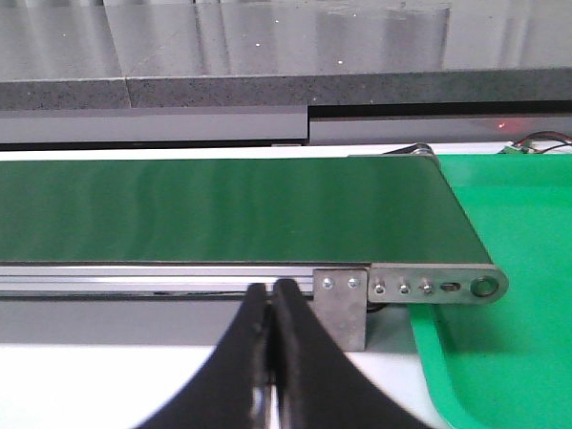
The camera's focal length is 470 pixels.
Question: Which way should you move, and how far in each direction, so you point directly at the green tray at (498, 361) in centimeters? A rough figure will do. Number only. Count left and down as positive.
Answer: -14, 14

Question: How much does the wrist need to advance for the fingertips to be even with the green tray at (498, 361) in centimeters? A rough figure will do. Number only.
Answer: 15

